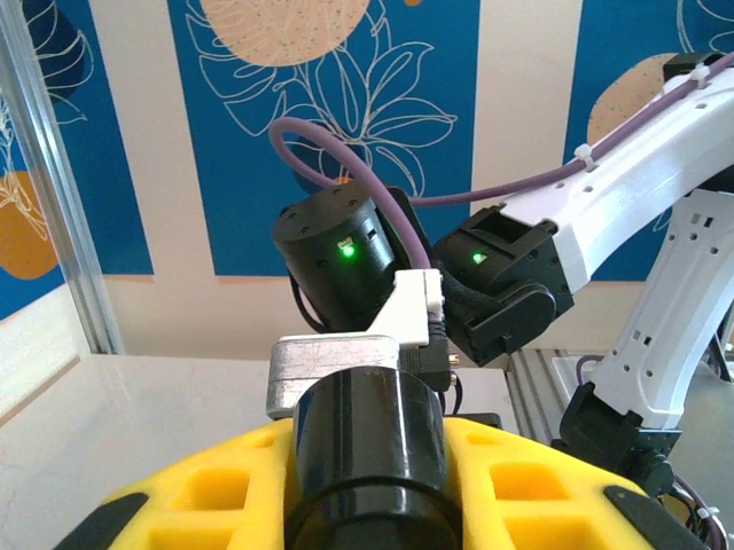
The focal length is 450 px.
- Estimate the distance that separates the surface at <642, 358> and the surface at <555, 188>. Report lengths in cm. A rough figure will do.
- 19 centimeters.
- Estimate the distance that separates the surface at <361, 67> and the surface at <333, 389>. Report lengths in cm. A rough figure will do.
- 61 centimeters.
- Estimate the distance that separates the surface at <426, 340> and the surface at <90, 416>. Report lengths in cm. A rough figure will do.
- 67 centimeters.
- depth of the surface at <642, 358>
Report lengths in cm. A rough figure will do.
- 38 centimeters.
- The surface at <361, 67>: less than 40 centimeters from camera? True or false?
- False.
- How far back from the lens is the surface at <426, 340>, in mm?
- 142 millimeters.
